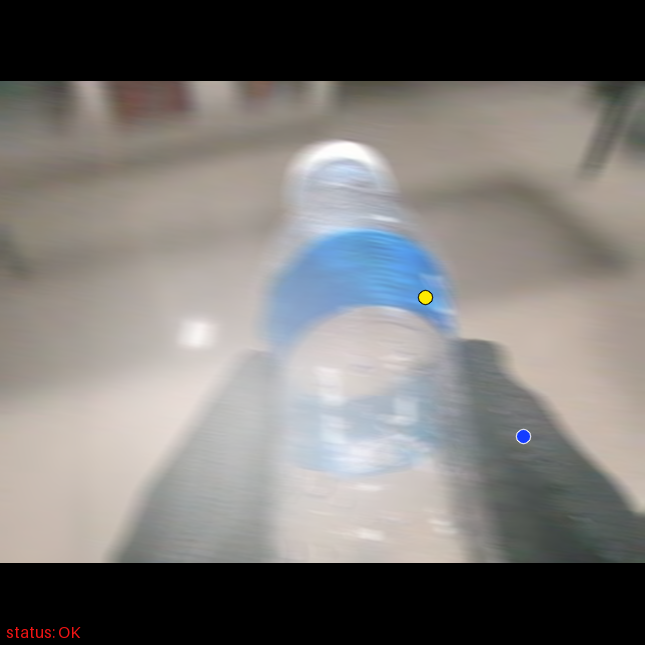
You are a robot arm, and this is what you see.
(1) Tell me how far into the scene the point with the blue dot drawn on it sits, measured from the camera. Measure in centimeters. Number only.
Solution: 6.6
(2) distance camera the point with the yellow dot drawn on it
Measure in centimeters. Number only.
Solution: 9.0
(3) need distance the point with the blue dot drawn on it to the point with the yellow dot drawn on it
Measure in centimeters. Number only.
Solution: 3.2
